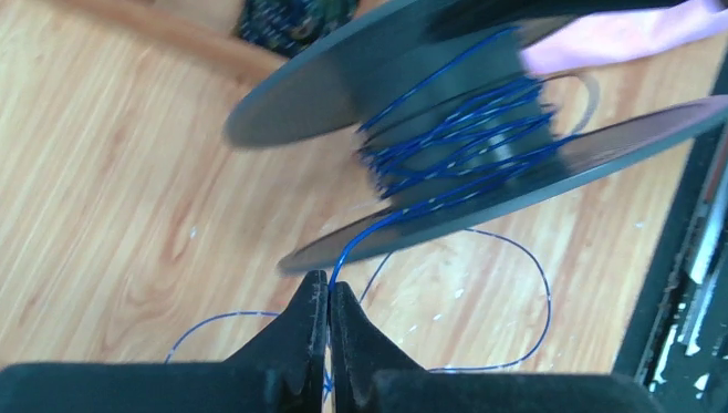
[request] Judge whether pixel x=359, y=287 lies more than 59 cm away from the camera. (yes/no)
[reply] no
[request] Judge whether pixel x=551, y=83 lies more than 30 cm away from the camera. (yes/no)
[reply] yes
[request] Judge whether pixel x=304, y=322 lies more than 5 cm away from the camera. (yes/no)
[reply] yes
